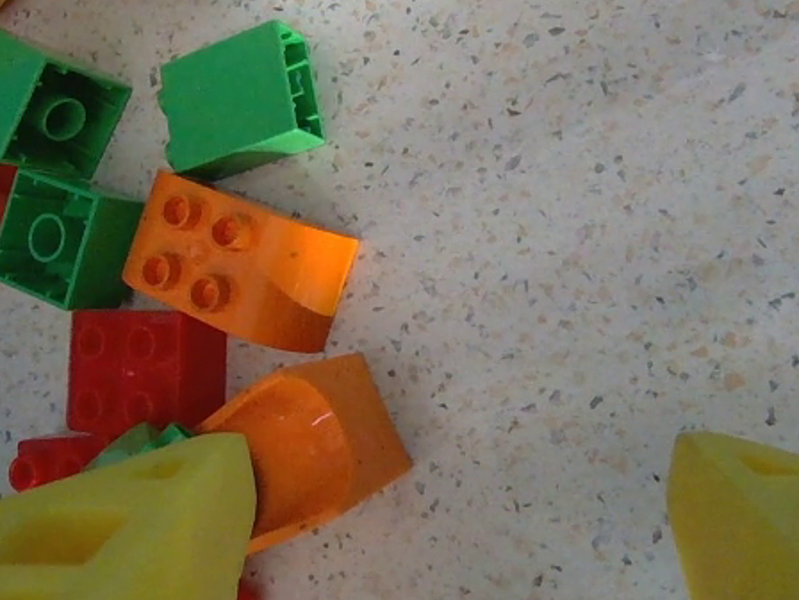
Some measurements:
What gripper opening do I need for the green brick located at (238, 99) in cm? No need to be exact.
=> I'd put it at 4 centimeters.
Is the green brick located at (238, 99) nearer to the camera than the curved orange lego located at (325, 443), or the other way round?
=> Going with the curved orange lego.
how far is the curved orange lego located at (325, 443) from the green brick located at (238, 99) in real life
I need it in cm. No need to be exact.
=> Straight line: 9 centimeters.
